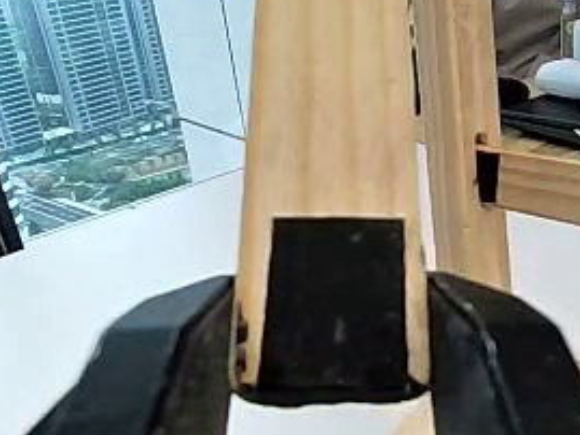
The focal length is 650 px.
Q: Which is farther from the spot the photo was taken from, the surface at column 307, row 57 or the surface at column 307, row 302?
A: the surface at column 307, row 57
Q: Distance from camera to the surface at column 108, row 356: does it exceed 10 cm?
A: no
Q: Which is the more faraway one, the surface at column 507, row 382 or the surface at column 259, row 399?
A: the surface at column 259, row 399
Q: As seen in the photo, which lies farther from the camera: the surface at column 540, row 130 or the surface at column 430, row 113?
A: the surface at column 540, row 130
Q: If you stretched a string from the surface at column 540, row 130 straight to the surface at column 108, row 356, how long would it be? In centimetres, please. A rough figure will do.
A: 69 cm
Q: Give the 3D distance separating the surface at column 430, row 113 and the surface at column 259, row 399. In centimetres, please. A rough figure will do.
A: 21 cm
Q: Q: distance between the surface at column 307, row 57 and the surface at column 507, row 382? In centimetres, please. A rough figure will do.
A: 8 cm
